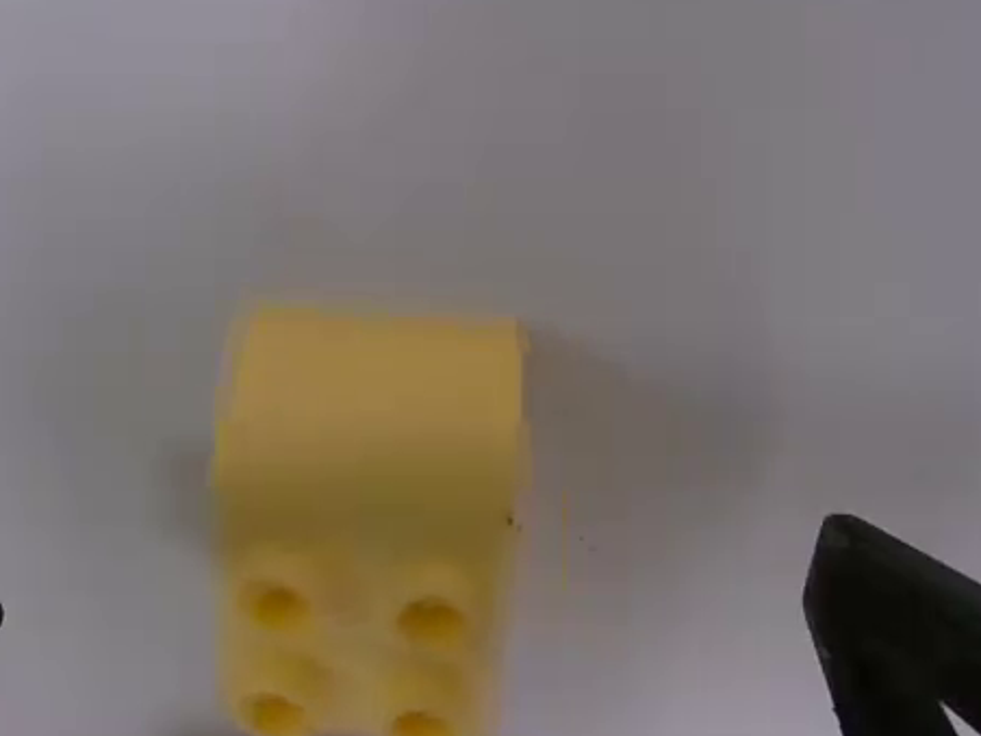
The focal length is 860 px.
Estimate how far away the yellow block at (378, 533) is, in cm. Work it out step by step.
Physical size ≈ 3.0 cm
Edges: (217, 523), (514, 543)
Size in pixels = √((514 − 217)² + (543 − 523)²) = 298 px
Depth = focal length × physical size / size in pixels = 860 × 3.0 / 298 = 8.7 cm
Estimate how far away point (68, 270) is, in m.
0.100
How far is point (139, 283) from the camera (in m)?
0.099
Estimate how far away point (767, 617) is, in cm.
11.2
